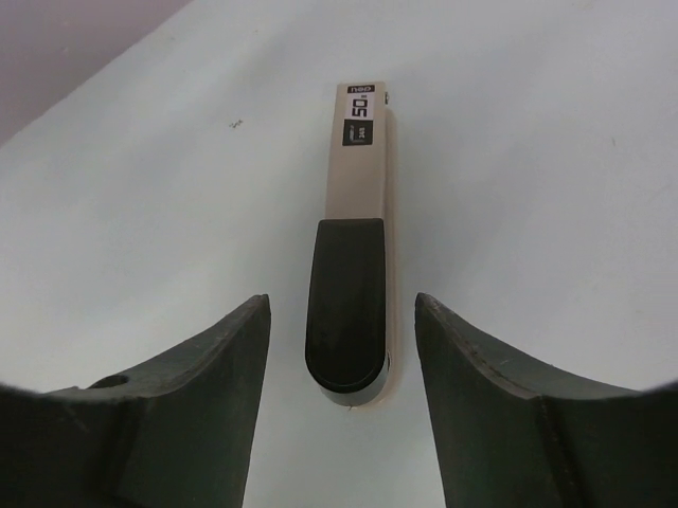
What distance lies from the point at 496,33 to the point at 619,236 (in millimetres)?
132

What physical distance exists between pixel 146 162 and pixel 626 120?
25.9 centimetres

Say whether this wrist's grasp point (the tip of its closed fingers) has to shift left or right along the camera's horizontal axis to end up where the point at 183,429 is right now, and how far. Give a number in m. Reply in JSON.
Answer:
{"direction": "left", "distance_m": 0.027}

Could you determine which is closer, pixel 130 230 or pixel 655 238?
pixel 655 238

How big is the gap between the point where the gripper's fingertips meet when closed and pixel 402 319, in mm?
51

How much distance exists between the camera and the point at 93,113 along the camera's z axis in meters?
0.259

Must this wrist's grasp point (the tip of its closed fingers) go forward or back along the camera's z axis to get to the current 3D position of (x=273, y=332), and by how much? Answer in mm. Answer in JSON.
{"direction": "forward", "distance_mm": 49}

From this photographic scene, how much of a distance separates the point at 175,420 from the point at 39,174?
10.01 inches

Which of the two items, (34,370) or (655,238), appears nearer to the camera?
(655,238)

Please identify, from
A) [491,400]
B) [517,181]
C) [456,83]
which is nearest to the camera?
[491,400]

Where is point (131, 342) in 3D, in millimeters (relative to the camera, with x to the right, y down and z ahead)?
(-107, 43, 209)

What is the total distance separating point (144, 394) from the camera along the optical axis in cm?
6.4

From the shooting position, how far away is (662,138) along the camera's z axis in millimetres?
199

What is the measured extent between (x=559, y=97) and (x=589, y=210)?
0.211ft

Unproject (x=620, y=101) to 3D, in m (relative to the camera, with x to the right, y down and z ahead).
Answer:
(0.141, -0.079, 0.209)

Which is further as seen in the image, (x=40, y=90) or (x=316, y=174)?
(x=40, y=90)

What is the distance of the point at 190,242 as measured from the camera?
22.0 centimetres

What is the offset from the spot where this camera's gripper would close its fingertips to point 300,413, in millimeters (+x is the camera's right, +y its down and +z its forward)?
(-18, 54, 36)

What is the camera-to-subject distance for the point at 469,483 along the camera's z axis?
85 mm

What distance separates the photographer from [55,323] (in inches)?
8.62

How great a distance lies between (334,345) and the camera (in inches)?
5.32

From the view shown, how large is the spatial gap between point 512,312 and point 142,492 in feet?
0.531

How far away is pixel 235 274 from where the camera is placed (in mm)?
211

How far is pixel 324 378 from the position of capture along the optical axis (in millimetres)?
132

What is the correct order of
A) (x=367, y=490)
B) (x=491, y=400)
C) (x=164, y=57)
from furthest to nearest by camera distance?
1. (x=164, y=57)
2. (x=367, y=490)
3. (x=491, y=400)

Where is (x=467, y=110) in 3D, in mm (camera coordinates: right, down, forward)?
(66, -78, 220)

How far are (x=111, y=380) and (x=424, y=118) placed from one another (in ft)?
0.642
